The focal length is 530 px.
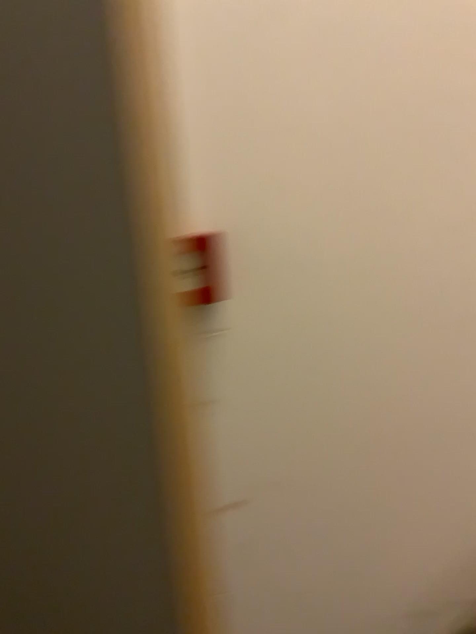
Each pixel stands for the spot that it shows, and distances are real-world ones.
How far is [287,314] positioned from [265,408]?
0.45 feet

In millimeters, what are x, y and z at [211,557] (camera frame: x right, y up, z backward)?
(-37, -346, -737)

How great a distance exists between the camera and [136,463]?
230 millimetres

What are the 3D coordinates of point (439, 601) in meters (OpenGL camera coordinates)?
(0.32, -0.46, -0.83)

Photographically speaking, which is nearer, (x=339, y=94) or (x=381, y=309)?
(x=339, y=94)

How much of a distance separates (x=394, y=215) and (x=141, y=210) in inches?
22.5

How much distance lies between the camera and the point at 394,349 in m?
0.75

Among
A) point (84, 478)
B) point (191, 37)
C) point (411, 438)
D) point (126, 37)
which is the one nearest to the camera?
point (126, 37)

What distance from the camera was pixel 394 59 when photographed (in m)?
0.68

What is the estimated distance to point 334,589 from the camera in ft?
2.62

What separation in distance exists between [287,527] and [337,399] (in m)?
0.21

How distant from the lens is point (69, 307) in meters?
0.22

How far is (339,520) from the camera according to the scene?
78 centimetres

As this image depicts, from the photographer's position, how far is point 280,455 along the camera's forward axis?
0.75 m

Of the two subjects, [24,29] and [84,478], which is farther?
[84,478]

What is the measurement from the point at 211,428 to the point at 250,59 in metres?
0.49

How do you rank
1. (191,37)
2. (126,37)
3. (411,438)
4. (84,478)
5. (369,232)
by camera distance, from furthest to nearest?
(411,438), (369,232), (191,37), (84,478), (126,37)

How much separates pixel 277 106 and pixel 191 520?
1.86 feet

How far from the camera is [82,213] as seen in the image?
0.70ft

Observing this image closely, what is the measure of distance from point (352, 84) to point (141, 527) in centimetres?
62

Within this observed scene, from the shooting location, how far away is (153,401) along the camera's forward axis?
0.73 ft

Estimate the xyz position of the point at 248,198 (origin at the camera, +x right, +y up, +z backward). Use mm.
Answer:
(14, 146, -685)

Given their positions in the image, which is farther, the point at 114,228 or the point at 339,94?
the point at 339,94
